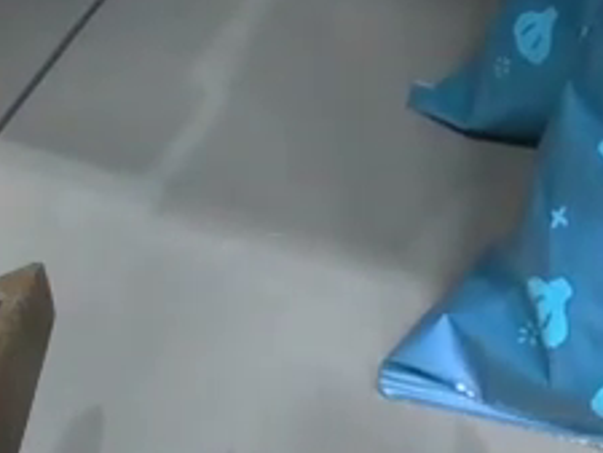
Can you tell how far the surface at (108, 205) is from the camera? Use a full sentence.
The distance between the lens and the surface at (108, 205) is 306 mm.
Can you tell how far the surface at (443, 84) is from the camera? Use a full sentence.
The distance between the lens and the surface at (443, 84) is 349 mm.
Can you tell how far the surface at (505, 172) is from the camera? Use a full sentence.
The distance between the lens and the surface at (505, 172) is 329 mm.
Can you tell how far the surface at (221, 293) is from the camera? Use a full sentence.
The distance between the lens and the surface at (221, 293) is 284 mm.
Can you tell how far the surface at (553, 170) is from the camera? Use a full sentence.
The distance between the lens and the surface at (553, 170) is 229 mm.
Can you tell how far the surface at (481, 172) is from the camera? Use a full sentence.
The distance between the lens and the surface at (481, 172) is 329 mm.
